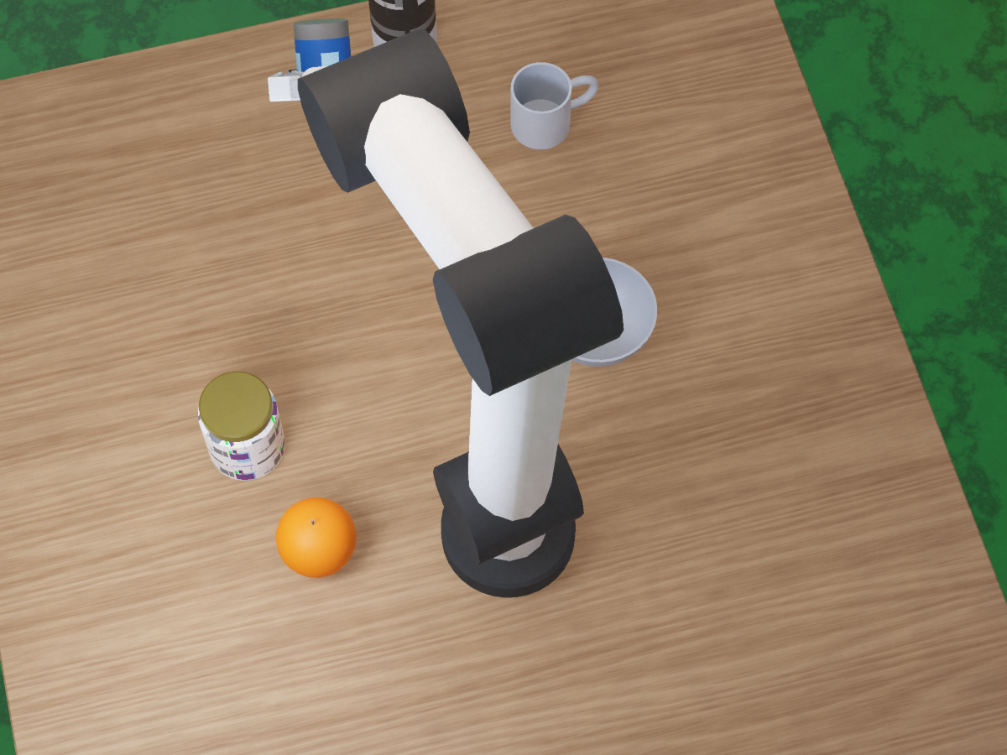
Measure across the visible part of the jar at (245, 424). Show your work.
True size ~ 8.0 cm
Edges: (203, 435), (278, 416)
Size in pixels = sqrt((278 - 203)**2 + (435 - 416)**2) = 77 px
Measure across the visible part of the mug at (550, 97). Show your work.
True size ~ 9.6 cm
Edges: (535, 149), (559, 68)
Size in pixels = sqrt((559 - 535)**2 + (149 - 68)**2) = 84 px
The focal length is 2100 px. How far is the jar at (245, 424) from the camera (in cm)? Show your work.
Distance = focal length * true size / size in pixels = 2100 * 8.0 / 77 = 218.2 cm
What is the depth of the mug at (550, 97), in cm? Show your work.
Distance = focal length * true size / size in pixels = 2100 * 9.6 / 84 = 240.0 cm
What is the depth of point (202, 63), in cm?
246.4
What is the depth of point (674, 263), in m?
2.345
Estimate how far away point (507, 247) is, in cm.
163.3
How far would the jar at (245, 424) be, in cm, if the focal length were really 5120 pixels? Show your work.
Distance = focal length * true size / size in pixels = 5120 * 8.0 / 77 = 531.9 cm
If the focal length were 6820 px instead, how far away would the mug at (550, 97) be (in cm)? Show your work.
Distance = focal length * true size / size in pixels = 6820 * 9.6 / 84 = 779.4 cm
